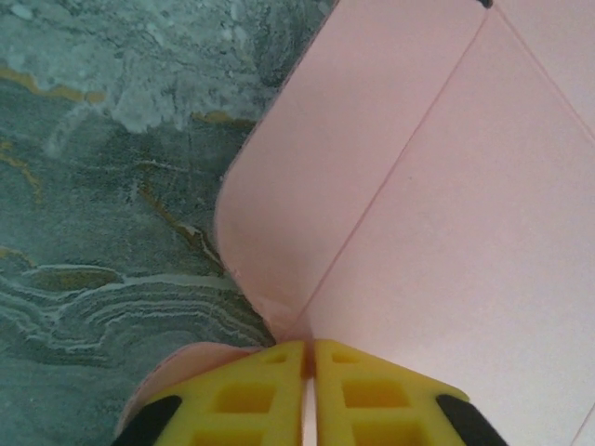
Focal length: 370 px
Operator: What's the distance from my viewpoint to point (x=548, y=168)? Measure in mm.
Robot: roughly 116mm
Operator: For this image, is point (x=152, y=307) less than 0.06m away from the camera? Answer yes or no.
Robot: no
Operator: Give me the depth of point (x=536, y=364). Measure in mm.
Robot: roughly 131mm
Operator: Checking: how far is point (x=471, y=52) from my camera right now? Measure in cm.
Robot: roughly 10cm
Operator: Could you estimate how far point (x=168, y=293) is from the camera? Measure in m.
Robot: roughly 0.08m
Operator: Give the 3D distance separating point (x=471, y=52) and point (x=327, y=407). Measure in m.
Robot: roughly 0.10m
